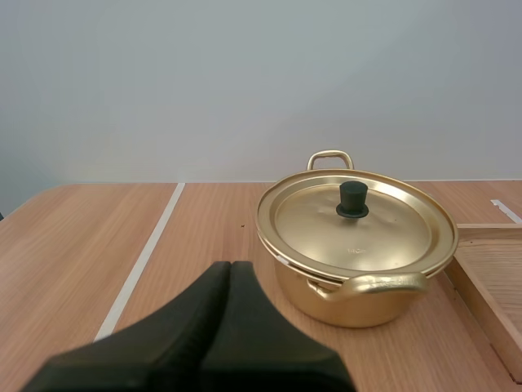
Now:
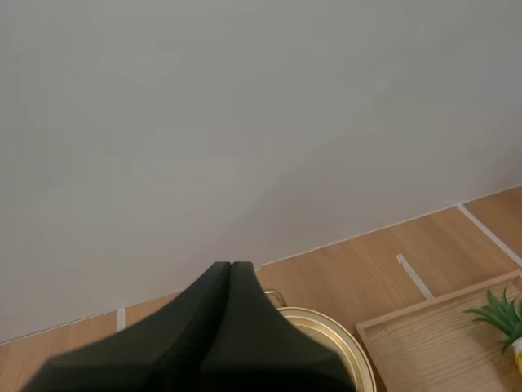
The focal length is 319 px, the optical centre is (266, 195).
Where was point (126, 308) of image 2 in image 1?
[187, 183]
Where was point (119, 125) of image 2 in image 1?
out of view
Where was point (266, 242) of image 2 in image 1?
[341, 146]
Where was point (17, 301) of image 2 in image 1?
[104, 130]
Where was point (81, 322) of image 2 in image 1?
[143, 185]
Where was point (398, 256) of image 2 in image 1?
[493, 200]
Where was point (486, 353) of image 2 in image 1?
out of view
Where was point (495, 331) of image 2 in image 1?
out of view
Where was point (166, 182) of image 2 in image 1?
[268, 17]
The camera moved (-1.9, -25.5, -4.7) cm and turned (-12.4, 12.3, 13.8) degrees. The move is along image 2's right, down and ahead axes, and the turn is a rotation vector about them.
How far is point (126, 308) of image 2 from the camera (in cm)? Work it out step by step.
Match in image 1: (187, 183)
Lens distortion: small
Corrected for the turn = (187, 183) rotated by (12.4, -12.3, -13.8) degrees = (97, 139)
Disparity in y = 139 - 308 = -169 px
Pixels from centre = 139 - 195 = -56 px
Depth = (focal length * move down - pixels from centre * move ahead) / disparity = (319 * (-25.5) - (-56) * (-4.7)) / (-169) = (-8134.5 - 263.2) / (-169) = -8397.7 / (-169) = 49.7 cm
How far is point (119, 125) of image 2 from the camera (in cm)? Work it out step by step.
Match in image 1: out of view, so can't triangulate
Estimated depth ~ 29.1 cm
